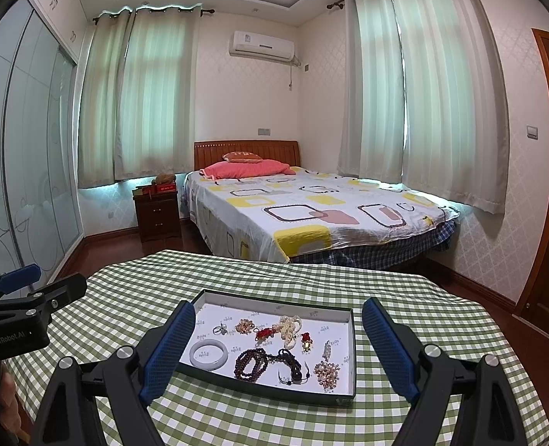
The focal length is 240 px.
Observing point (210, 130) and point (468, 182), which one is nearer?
point (468, 182)

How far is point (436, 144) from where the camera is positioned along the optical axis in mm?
1344

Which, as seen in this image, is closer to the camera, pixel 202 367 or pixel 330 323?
pixel 202 367

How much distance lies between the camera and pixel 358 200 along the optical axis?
4.316ft

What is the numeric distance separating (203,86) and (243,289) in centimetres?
260.7

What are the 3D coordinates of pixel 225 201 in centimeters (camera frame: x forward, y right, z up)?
(120.7, -25.5, 11.1)

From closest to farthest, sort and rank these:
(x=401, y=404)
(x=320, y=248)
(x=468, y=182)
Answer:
(x=401, y=404) → (x=320, y=248) → (x=468, y=182)

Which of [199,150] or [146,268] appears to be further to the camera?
[199,150]

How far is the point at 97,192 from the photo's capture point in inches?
81.00

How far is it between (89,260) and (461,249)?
3.14 m

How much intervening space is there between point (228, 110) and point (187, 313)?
113.32 inches

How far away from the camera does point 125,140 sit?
1.99 meters

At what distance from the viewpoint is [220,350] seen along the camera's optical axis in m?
0.37

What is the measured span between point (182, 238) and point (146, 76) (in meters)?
1.84

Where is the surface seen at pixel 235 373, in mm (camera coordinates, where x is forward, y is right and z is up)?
(316, -63, -237)

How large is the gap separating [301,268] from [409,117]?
5.263 feet

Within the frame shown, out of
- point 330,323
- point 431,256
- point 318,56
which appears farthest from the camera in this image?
point 318,56

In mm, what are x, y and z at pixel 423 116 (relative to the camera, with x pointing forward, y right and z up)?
(1395, 1111, 826)

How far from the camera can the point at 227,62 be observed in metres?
2.35

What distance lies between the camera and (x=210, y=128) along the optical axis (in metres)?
2.54

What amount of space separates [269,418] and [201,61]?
306.6cm

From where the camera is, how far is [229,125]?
2.63 metres

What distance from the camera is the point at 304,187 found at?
1670 mm
